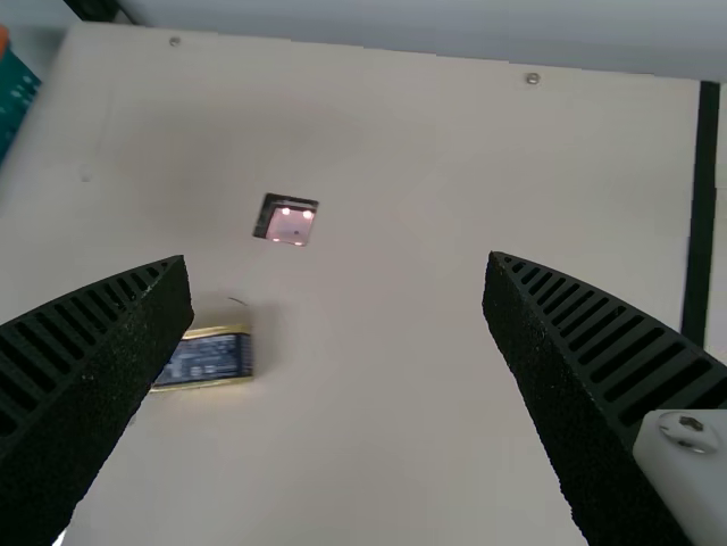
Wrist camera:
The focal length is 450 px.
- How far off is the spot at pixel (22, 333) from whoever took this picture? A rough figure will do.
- 8 cm from the camera.
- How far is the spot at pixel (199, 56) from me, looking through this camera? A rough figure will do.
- Depth: 55 cm.
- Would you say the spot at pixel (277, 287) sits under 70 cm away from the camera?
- yes
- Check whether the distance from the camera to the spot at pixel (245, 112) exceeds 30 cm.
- yes
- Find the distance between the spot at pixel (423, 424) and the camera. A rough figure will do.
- 39 cm.
